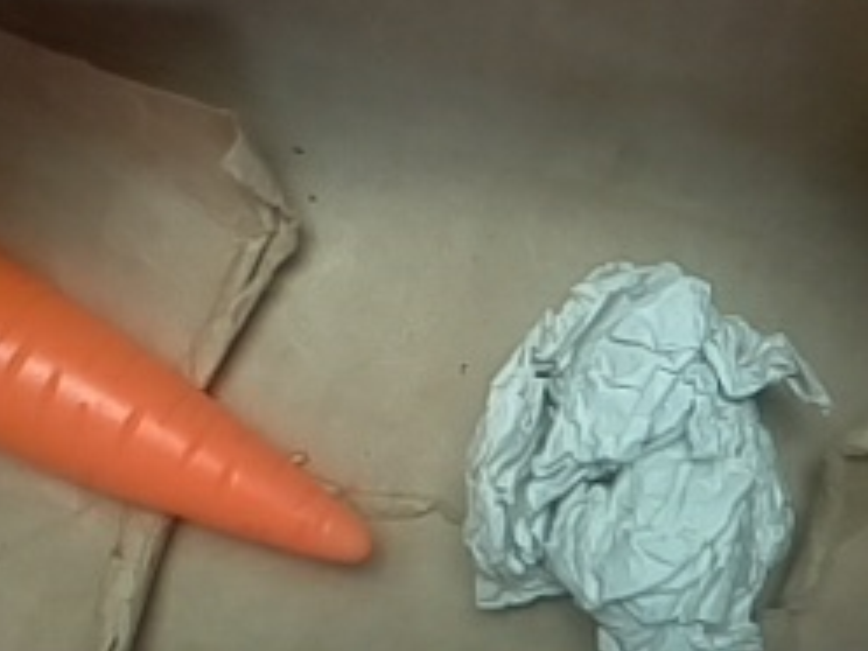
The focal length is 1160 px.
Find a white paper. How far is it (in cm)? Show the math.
Pixel: (642, 467)
Edges: (595, 630), (689, 275)
Span in the image = √((689 − 595)² + (630 − 275)²) = 367 px
Actual span ≈ 5.1 cm
Depth = focal length × actual span ÷ span in the image = 1160 × 5.1 ÷ 367 = 16.1 cm
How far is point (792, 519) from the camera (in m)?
0.175
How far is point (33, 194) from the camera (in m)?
0.194
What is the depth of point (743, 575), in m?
0.162
